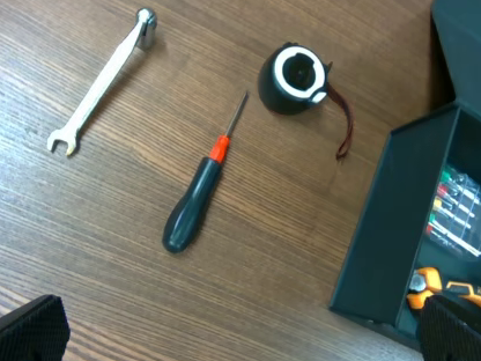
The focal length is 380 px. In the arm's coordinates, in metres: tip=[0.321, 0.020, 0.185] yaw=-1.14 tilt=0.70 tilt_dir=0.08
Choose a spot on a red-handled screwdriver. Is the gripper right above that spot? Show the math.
Red-handled screwdriver: pixel (187, 215)
Going straight down, the gripper lands at: (169, 272)
Gap right in the image ≈ 0.011 m
Gap up in the image ≈ 0.042 m
Image right, in the arm's axes = (cos(yaw), sin(yaw)) = (cos(-1.14), sin(-1.14)) = (0.418, -0.909)
Image up, in the arm's axes = (-sin(yaw), cos(yaw)) = (0.909, 0.418)
Move = gap right * image right + gap up * image up = 0.011 * (0.418, -0.909) + 0.042 * (0.909, 0.418) = (0.043, 0.008) m
Target = tip + move = (0.321, 0.020) + (0.043, 0.008) = (0.364, 0.028) m
Distance to move = sqrt(0.043^2 + 0.008^2) = 0.044 m
Lined up (within 0.02 m)? 0.044 >= 0.02, so no
